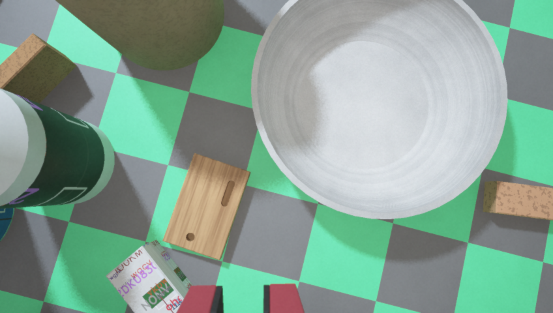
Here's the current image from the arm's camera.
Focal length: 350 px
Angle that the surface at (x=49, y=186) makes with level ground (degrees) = 90
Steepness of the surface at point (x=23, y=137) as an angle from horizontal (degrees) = 57
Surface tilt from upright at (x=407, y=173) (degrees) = 52
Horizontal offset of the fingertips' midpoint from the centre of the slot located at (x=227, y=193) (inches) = 1.8
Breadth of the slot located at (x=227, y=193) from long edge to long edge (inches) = 0.2
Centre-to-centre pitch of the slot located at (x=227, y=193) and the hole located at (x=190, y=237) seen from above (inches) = 1.5
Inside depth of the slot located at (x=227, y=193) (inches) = 0.2
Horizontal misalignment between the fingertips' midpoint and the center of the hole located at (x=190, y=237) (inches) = 1.7
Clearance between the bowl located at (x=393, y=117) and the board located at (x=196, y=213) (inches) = 1.0
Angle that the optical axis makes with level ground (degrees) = 84
